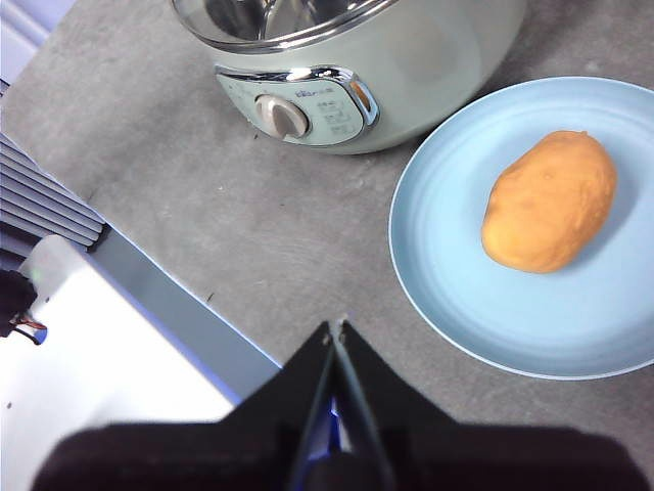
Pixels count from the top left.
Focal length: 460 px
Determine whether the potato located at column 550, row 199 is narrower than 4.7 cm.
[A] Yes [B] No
B
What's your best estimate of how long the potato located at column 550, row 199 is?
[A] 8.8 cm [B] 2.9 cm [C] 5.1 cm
A
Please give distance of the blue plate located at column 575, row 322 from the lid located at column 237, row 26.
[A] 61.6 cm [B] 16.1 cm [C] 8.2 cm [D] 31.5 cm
D
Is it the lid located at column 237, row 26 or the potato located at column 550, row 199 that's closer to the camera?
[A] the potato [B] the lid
A
